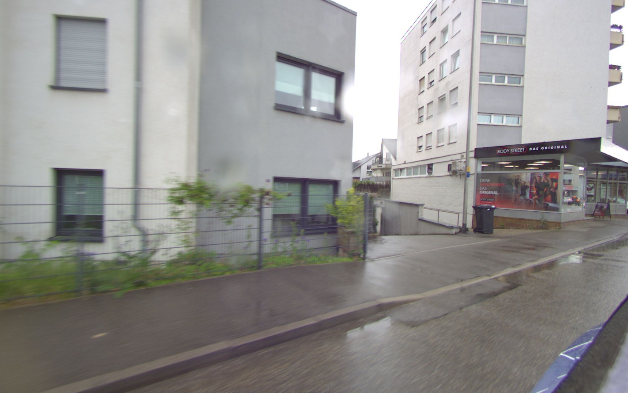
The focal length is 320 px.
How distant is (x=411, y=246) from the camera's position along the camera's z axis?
332 inches

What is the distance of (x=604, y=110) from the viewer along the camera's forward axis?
934 inches

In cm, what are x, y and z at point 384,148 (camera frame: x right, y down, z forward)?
(1250, -724, 5471)

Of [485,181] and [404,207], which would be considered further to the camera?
[404,207]

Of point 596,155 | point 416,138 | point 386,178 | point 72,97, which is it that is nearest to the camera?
point 72,97

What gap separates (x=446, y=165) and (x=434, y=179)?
5.68ft

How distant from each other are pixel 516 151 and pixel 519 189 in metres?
1.82

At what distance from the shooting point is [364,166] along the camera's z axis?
7204 centimetres

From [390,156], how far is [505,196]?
3672 cm

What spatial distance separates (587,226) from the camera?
14139 millimetres

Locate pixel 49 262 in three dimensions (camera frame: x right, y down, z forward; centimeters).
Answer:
(-508, 131, 632)

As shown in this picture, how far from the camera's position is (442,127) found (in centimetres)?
2779

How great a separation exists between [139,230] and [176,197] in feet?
8.30

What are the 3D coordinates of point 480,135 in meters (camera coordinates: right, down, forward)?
(12.13, -3.90, 23.06)

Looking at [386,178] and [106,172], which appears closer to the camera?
[106,172]

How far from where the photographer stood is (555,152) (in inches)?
592

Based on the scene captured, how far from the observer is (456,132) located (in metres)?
25.5

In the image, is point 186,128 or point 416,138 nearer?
point 186,128

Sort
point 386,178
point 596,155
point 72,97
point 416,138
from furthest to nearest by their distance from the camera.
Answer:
1. point 386,178
2. point 416,138
3. point 596,155
4. point 72,97

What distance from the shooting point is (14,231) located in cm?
623

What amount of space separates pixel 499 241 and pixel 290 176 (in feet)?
21.8

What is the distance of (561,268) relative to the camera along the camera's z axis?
1432cm

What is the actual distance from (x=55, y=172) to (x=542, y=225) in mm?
18012
